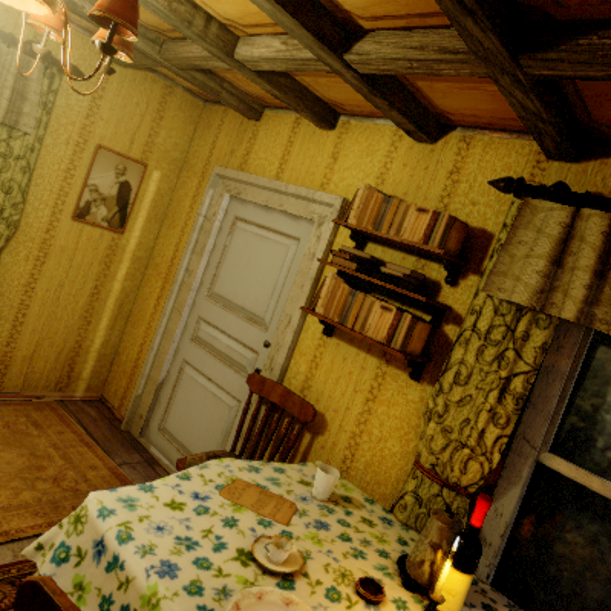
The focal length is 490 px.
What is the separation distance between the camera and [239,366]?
3700 mm

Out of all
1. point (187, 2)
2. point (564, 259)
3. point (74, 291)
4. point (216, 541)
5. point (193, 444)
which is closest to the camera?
point (216, 541)

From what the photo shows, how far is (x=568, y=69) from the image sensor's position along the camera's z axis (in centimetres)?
150

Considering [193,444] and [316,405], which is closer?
[316,405]

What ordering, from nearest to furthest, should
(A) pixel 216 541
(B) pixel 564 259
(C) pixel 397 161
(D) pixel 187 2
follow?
(A) pixel 216 541
(B) pixel 564 259
(D) pixel 187 2
(C) pixel 397 161

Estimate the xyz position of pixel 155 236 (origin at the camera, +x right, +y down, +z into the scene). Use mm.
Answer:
(-1331, -637, 4658)

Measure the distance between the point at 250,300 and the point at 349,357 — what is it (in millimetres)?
1084

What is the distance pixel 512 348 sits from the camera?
2109 millimetres

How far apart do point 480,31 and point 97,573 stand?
2.13 m

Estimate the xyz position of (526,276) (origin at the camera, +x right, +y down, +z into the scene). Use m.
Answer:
(0.98, -0.13, 2.05)

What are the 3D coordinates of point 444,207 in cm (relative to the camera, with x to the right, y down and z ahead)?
(79, -55, 266)

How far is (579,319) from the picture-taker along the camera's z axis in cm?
189

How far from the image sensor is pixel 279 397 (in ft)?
10.1

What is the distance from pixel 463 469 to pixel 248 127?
3.09m

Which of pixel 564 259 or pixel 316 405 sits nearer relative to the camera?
pixel 564 259

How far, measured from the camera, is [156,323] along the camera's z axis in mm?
4321

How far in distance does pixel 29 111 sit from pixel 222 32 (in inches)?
67.9

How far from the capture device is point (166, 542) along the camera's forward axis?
1.73 m

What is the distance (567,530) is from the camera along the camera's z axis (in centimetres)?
206

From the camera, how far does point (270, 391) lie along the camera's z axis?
3.12 m

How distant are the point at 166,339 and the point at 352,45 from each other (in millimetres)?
2935

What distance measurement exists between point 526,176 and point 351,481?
191cm

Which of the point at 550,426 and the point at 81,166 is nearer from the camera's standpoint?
the point at 550,426
